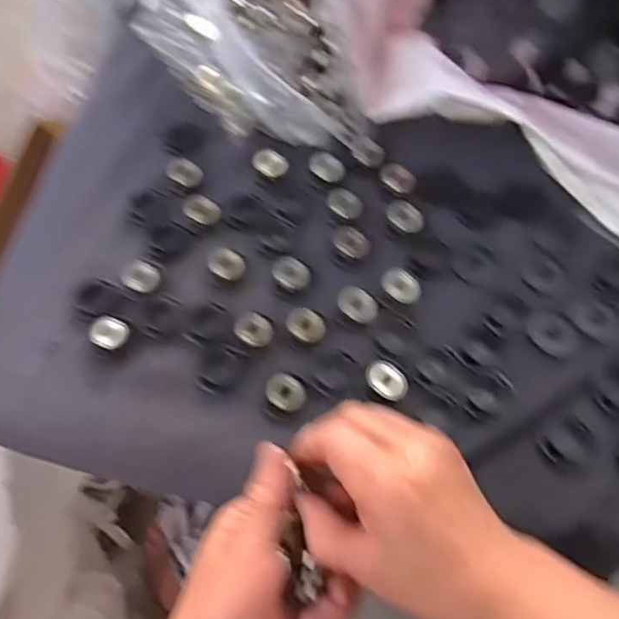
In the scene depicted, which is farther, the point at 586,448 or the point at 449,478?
the point at 586,448

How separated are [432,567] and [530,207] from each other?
0.300 metres

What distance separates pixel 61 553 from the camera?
1.883ft

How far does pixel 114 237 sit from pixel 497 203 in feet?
0.997

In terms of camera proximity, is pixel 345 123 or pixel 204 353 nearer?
pixel 204 353

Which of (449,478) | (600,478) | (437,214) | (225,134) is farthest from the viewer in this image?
(225,134)

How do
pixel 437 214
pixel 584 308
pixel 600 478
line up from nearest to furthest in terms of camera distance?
pixel 600 478 < pixel 584 308 < pixel 437 214

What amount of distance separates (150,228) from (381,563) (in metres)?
0.312

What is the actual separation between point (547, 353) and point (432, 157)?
0.184 metres

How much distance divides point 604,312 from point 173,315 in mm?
303

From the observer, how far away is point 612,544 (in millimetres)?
377

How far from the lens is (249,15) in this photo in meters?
0.499

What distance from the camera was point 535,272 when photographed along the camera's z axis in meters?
0.438

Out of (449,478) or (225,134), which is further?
(225,134)

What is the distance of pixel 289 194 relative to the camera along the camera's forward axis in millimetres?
481

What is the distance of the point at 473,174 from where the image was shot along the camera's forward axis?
0.480m

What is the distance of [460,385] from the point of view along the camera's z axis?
1.319 ft

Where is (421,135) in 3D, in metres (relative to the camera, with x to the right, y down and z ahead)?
(0.092, -0.143, 0.492)

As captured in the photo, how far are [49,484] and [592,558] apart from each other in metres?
0.454

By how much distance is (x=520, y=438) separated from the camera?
0.387 metres

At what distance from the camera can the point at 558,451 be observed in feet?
1.257

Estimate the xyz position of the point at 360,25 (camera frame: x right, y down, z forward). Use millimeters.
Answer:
(40, -222, 464)

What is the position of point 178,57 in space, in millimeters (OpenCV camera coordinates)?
(-110, -212, 497)
